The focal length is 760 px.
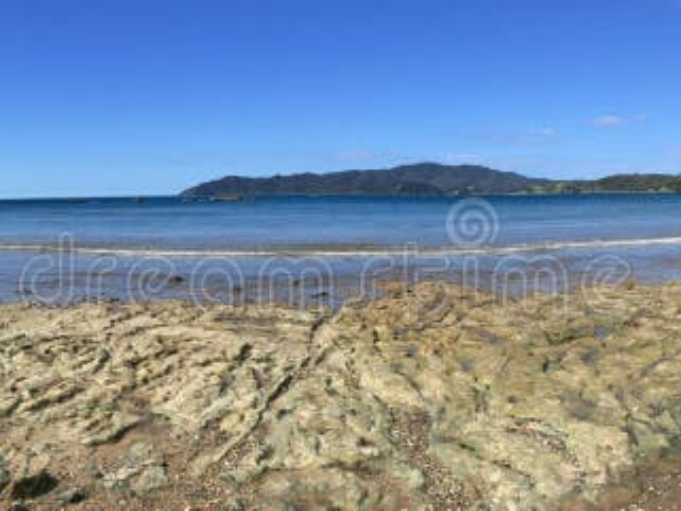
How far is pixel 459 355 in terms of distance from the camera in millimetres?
9479

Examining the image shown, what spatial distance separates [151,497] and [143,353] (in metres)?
3.90

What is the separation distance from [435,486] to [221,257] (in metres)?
20.8

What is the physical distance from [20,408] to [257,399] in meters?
2.42

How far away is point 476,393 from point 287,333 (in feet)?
12.1

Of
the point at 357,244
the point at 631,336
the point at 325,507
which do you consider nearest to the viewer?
the point at 325,507

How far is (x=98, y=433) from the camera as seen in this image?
23.1 feet

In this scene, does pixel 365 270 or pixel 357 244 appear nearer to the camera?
pixel 365 270

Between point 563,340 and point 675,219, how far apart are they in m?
47.4

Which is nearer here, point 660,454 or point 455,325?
point 660,454

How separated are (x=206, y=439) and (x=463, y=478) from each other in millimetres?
2352

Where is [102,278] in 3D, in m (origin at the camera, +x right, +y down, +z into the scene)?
(-6.27, 0.62, 20.12)

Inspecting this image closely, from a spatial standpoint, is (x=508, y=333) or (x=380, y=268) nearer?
(x=508, y=333)

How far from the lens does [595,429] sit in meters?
6.89

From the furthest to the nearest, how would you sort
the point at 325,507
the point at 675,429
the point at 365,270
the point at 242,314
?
the point at 365,270 > the point at 242,314 > the point at 675,429 > the point at 325,507

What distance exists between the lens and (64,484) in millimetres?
6114

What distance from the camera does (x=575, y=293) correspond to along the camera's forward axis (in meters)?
15.3

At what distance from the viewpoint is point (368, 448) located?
21.6ft

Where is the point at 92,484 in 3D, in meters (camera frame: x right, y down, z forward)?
(-1.99, 1.84, 6.12)

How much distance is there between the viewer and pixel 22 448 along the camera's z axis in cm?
675

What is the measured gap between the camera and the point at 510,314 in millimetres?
12504

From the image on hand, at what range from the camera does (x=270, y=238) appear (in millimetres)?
38463

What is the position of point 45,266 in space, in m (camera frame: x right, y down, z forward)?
(-9.13, 0.33, 23.60)
